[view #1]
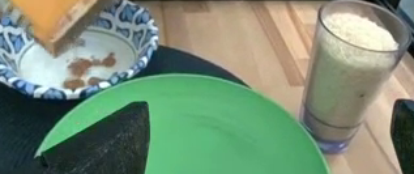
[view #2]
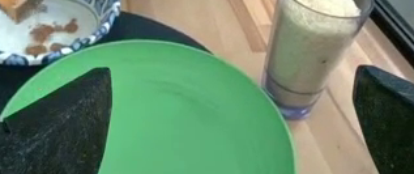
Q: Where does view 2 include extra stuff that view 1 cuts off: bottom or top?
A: bottom
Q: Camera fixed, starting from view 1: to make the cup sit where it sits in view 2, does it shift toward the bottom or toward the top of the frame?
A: toward the top
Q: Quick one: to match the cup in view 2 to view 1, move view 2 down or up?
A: down
